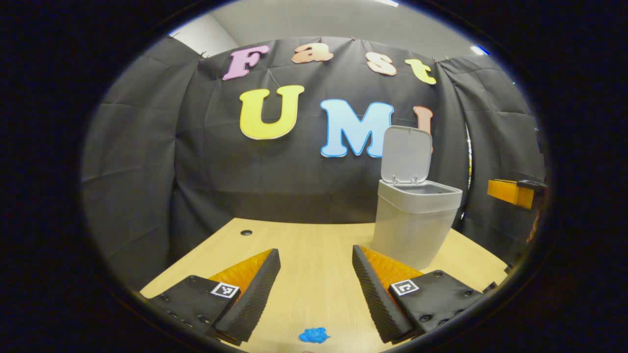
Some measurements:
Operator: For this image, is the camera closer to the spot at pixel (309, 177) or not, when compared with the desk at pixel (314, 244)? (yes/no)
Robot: no
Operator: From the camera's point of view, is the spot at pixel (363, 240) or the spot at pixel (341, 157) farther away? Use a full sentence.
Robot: Of the spot at pixel (341, 157) and the spot at pixel (363, 240), the more remote from the camera is the spot at pixel (341, 157).
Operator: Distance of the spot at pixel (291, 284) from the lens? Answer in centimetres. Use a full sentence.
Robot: The scene depth at the spot at pixel (291, 284) is 33.9 cm.
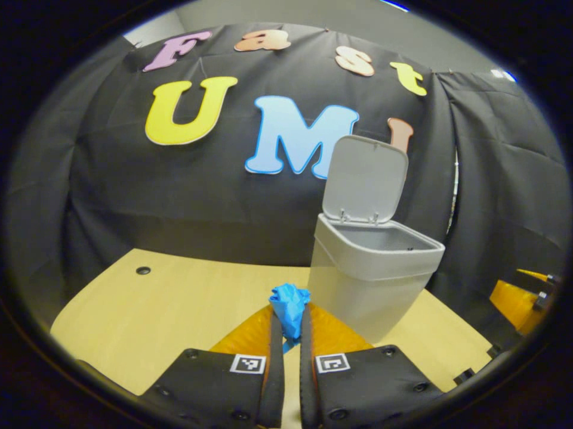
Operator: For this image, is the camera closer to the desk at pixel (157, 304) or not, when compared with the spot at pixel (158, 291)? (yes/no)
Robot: yes
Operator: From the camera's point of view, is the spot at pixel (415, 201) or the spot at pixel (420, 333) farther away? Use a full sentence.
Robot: Of the spot at pixel (420, 333) and the spot at pixel (415, 201), the more remote from the camera is the spot at pixel (415, 201).
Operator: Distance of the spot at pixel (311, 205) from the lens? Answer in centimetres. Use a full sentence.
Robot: The scene depth at the spot at pixel (311, 205) is 66.8 cm.
